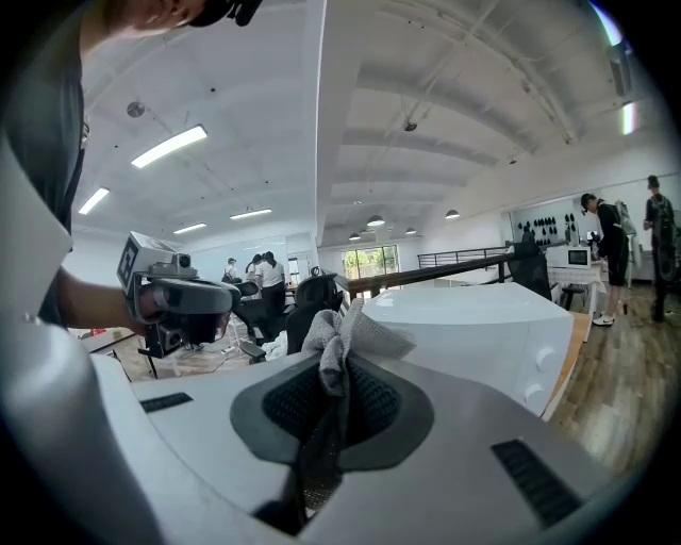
the spot at pixel (400, 182) z distance from camera:
4.7 m.
the spot at pixel (344, 161) depth value:
3.6 m.
farther item, the spot at pixel (462, 233) vs the spot at pixel (434, 145):
The spot at pixel (462, 233).
lens-to-spot at pixel (316, 172) distance:
1.6 m.
nearest pick (the spot at pixel (318, 304), the spot at pixel (225, 218)):
The spot at pixel (318, 304).
the spot at pixel (316, 172) → the spot at pixel (434, 145) length:
3.6 m.
point-to-point distance the spot at pixel (400, 182)–the spot at pixel (318, 304):
5.3 m.
